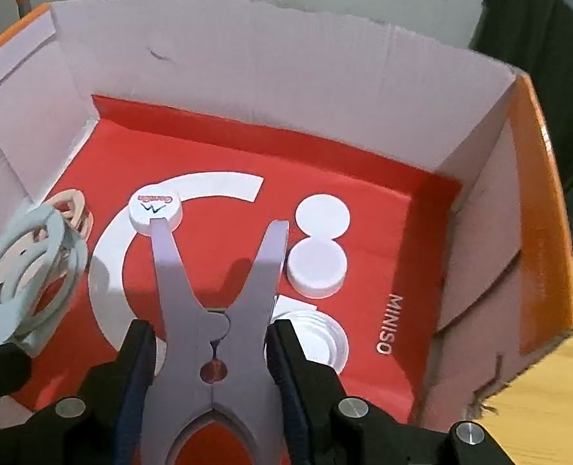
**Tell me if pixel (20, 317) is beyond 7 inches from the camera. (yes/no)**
No.

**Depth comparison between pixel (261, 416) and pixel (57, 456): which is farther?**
Pixel (261, 416).

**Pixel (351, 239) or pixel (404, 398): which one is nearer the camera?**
Pixel (404, 398).

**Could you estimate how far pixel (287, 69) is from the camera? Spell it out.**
Eight inches.

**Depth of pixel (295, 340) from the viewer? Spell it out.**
Four inches.

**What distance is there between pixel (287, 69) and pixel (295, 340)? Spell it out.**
Six inches.

